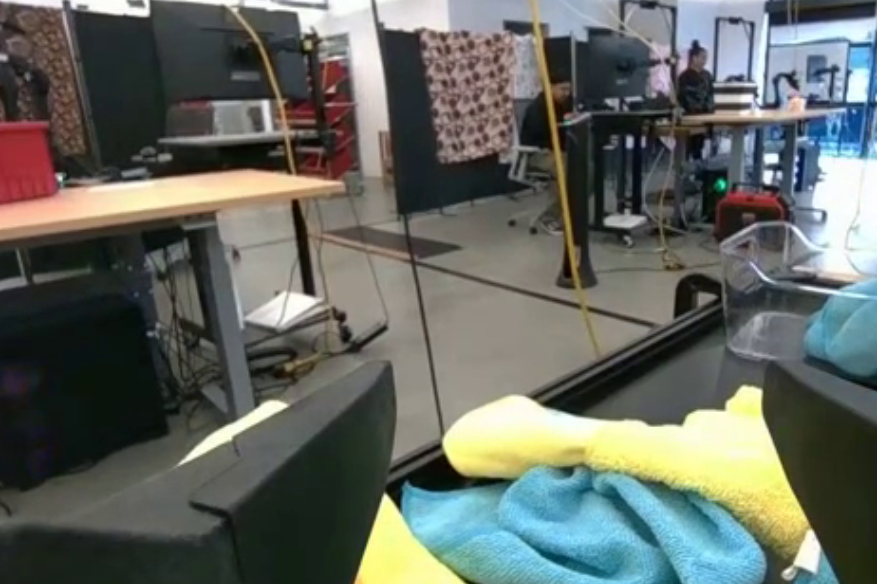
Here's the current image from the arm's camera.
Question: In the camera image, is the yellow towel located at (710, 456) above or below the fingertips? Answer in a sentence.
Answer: The yellow towel located at (710, 456) appears below the fingertips in the camera image.

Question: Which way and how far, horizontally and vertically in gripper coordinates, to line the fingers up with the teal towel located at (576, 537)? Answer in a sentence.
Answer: Move the gripper 1.6 cm right and 16.9 cm down.

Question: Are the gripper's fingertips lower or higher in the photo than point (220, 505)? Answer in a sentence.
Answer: The gripper's fingertips are higher in the photo.

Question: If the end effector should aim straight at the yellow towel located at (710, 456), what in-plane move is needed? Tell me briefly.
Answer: About 8.8 cm right and 13.7 cm down.

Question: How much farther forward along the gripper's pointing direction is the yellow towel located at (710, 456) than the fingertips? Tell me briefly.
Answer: About 17.7 cm along the axis.

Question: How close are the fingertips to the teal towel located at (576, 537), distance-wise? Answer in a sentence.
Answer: It measures 22.8 cm.

